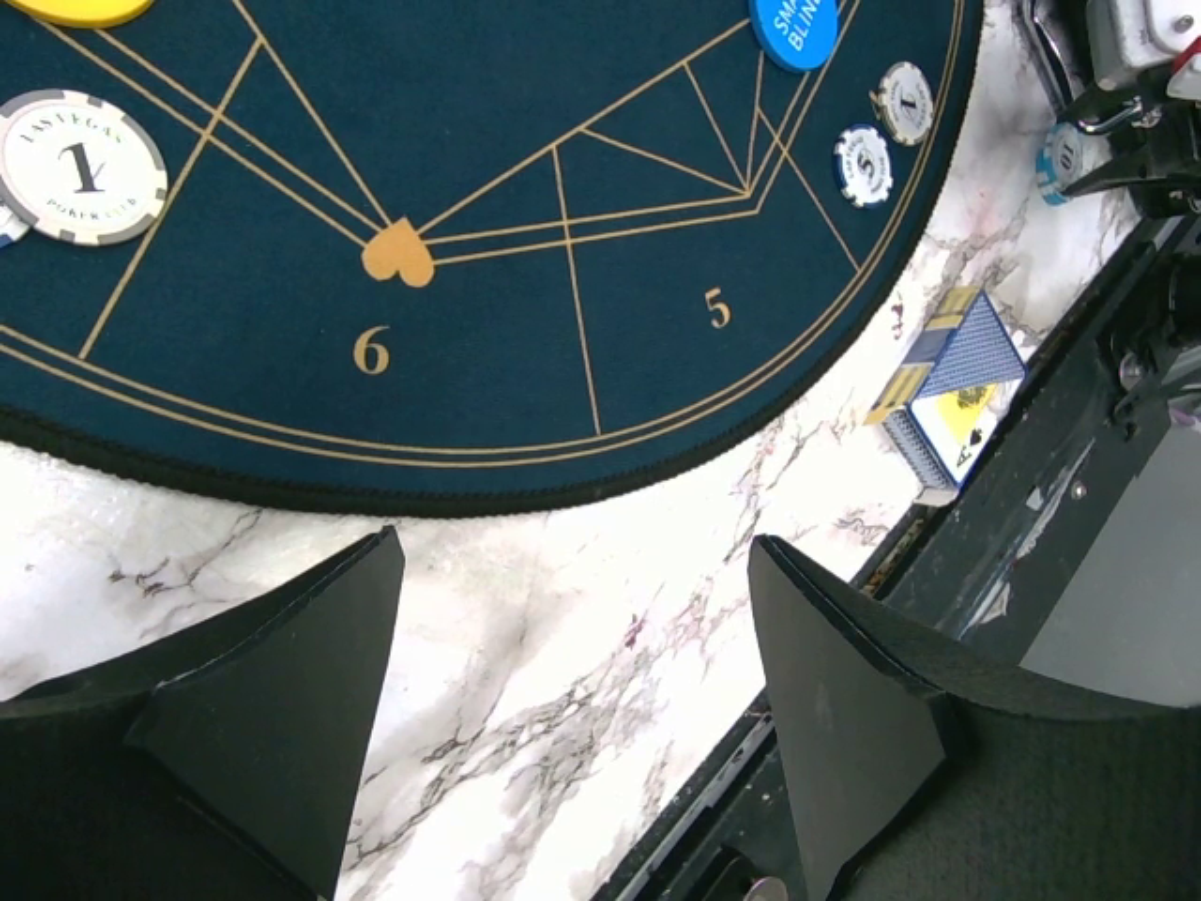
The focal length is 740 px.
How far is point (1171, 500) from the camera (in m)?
0.565
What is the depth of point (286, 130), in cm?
22.6
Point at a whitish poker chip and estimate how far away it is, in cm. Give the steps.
Location: (81, 167)
Endpoints: (84, 94), (84, 244)
Span in the image = 244 - 94 = 150 px
True span ≈ 4.0 cm
Distance = focal length × true span / span in the image = 740 × 4.0 / 150 = 19.7 cm
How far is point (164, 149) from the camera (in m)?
0.209
